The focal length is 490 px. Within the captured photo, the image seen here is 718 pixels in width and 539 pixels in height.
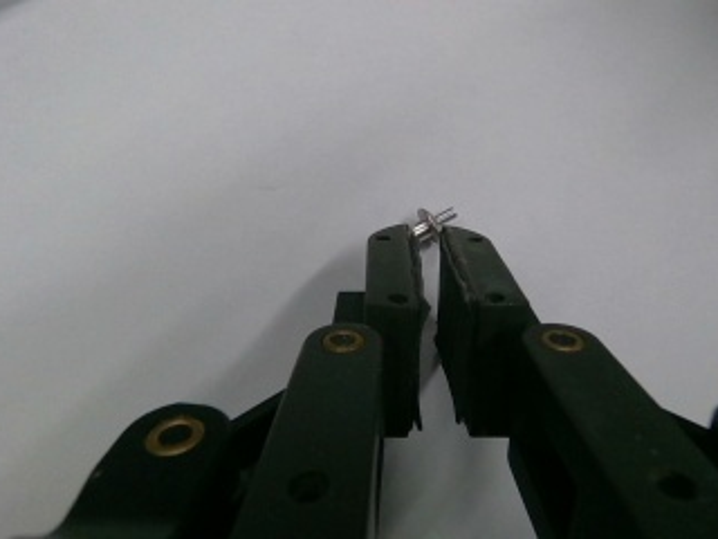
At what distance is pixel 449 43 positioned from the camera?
0.145 metres

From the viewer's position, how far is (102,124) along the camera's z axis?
11.6 centimetres

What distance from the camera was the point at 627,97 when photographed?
0.490 ft

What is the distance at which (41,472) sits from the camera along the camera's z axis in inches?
3.47

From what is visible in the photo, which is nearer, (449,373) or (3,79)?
(449,373)

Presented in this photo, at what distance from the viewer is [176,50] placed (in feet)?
0.417

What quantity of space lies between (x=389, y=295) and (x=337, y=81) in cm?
7.7

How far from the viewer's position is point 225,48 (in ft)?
0.427

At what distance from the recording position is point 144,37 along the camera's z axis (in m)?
0.127

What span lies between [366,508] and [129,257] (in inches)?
3.17

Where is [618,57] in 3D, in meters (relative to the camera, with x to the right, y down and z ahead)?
(0.087, -0.071, 0.156)

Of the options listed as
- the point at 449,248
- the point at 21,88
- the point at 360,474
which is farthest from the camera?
the point at 21,88

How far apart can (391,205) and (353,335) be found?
2.15 inches

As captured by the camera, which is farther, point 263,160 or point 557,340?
point 263,160

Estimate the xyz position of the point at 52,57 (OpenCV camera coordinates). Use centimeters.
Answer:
(-7.3, -5.1, 12.1)

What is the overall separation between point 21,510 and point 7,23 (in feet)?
0.361

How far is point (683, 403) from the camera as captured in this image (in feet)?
0.371

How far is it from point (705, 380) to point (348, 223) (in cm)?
9.8

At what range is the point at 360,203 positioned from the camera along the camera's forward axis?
0.390 feet

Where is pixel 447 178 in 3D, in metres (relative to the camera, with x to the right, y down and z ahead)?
(0.023, -0.024, 0.126)

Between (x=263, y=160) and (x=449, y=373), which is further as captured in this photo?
(x=263, y=160)

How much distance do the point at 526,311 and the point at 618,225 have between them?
0.241 feet

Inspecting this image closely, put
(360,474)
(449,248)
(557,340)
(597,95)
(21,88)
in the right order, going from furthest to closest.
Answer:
1. (597,95)
2. (21,88)
3. (449,248)
4. (557,340)
5. (360,474)
